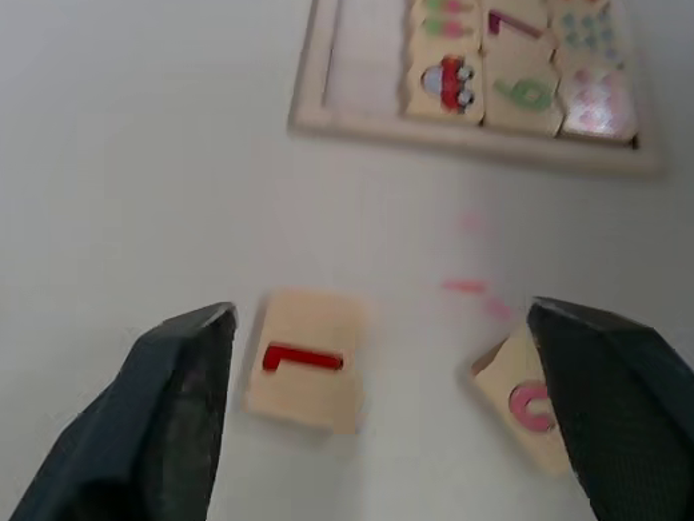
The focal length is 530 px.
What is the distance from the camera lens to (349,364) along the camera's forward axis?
142 millimetres

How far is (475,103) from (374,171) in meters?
0.046

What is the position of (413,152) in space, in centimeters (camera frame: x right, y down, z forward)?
(2.2, -3.7, 18.0)

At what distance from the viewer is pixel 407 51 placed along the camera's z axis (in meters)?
0.198

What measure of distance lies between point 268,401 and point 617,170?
0.466 ft

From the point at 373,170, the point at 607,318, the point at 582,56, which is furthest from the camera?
the point at 582,56

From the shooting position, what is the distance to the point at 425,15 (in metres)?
0.207

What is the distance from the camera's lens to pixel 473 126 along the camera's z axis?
0.184 meters

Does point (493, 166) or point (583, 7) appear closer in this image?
point (493, 166)

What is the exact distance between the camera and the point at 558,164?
18.3cm

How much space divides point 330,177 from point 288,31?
0.069 meters

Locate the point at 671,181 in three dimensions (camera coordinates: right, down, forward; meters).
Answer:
(0.114, -0.028, 0.186)

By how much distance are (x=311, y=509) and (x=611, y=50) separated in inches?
7.95

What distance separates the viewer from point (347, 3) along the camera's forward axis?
20.9cm

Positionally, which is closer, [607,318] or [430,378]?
[607,318]

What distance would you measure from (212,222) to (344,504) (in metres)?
0.087

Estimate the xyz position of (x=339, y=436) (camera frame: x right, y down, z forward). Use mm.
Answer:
(-2, 45, 135)

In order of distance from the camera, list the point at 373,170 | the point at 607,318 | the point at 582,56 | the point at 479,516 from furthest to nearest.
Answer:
the point at 582,56, the point at 373,170, the point at 479,516, the point at 607,318

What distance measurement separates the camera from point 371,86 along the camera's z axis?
0.618ft

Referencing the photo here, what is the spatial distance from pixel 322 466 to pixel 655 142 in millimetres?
165

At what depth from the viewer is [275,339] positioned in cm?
14.3

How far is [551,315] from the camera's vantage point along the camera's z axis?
90 mm

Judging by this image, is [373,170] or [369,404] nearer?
[369,404]
